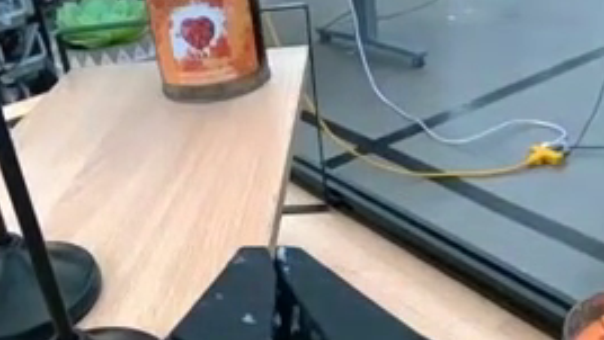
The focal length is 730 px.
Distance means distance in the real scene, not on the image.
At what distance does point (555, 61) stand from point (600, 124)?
598 millimetres

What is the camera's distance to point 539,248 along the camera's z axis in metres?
2.052

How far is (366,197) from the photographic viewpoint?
0.615m

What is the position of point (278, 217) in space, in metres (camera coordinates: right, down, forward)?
(-0.013, 0.023, 0.351)

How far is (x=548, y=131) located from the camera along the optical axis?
2.634 metres

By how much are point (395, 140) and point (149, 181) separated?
234.3 cm

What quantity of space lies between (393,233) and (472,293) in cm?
8.6

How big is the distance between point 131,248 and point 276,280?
25.2cm

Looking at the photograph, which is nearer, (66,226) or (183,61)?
(66,226)

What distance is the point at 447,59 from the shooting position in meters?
3.343

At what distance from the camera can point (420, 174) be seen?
2460mm

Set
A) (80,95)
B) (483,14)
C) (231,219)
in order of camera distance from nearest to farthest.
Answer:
(231,219)
(80,95)
(483,14)

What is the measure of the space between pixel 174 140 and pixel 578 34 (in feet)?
10.869

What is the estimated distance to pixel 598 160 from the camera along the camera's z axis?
7.994 ft

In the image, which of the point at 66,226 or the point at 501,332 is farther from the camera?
the point at 501,332

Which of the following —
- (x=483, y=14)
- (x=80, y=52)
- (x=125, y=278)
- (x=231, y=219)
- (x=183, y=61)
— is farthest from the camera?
(x=483, y=14)

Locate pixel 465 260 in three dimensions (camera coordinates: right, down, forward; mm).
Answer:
(109, 62, 523)

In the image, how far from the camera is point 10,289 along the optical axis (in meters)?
0.286

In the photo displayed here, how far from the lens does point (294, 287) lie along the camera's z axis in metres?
0.089

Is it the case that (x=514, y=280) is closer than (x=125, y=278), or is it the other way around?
(x=125, y=278)

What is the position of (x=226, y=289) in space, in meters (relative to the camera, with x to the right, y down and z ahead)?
(-0.009, 0.014, 0.088)

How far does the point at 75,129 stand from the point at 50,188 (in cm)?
8.2

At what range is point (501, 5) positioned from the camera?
12.899 ft
